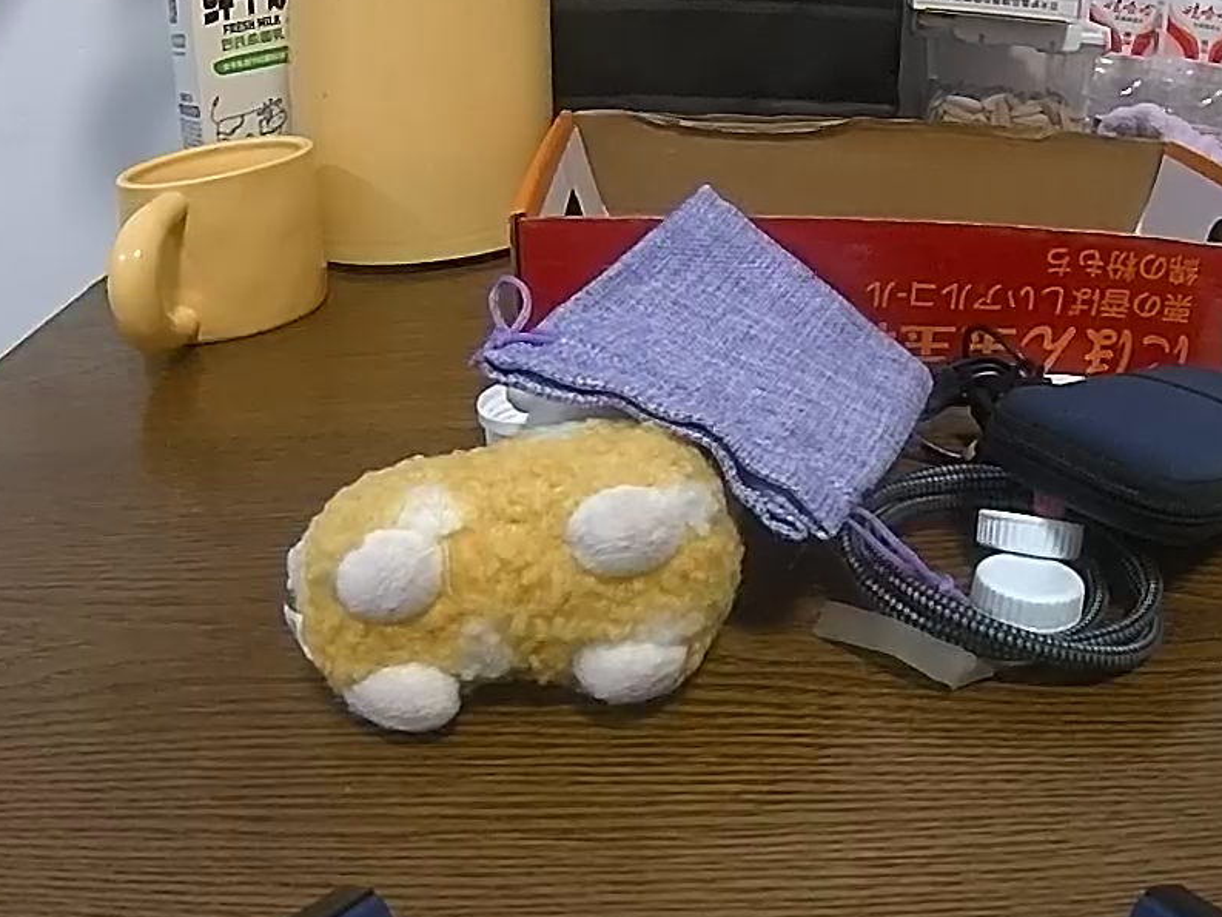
Starting at the middle of the photo, does the path to the yellow mug head towards or away from the right border?
away from
If someone said the yellow mug is nearer the camera than the yellow plush sheep, would they be wrong or right?
wrong
Numbering them 1 and 2 from the left in this photo, which gets number 1, the yellow plush sheep or the yellow mug?
the yellow mug
First claim: the yellow plush sheep is nearer the camera than the yellow mug. Second claim: the yellow mug is nearer the camera than the yellow plush sheep. Which is false, the second claim or the first claim?
the second claim
